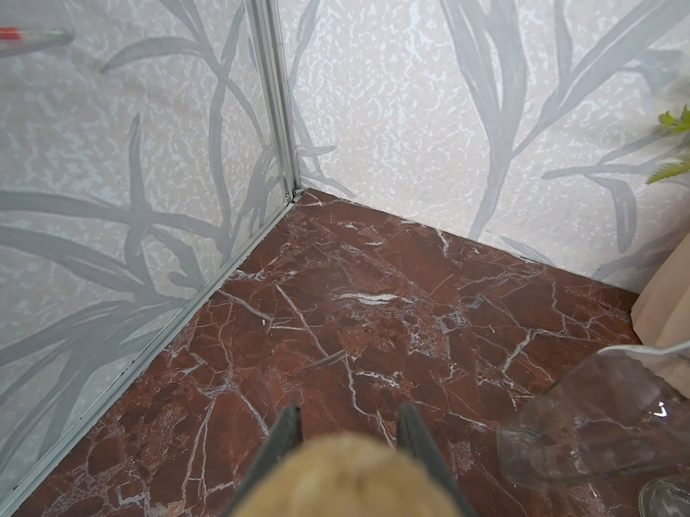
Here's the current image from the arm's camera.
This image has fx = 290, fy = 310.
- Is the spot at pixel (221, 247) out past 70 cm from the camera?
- No.
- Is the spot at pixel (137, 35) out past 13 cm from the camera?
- Yes.
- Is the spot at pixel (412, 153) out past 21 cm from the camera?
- Yes.
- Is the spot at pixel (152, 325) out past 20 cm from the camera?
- Yes.
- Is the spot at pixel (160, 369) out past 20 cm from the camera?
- Yes.
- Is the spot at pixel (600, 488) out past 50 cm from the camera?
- No.
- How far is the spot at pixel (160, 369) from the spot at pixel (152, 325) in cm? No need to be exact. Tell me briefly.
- Approximately 10 cm.
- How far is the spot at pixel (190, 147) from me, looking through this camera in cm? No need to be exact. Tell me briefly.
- Estimated at 42 cm.
